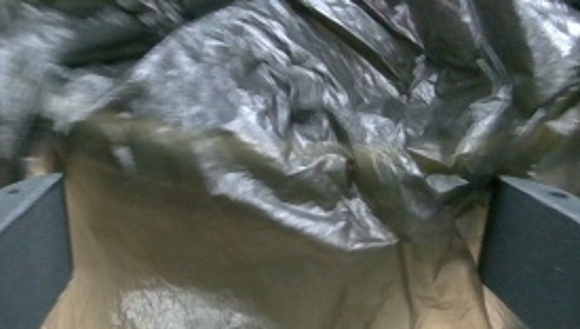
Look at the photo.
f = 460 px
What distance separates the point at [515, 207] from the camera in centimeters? 9.1 cm from the camera.
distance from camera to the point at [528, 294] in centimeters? Somewhere near 8.9 cm.
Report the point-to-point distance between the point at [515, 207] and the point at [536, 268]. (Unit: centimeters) Around 1.1 cm.
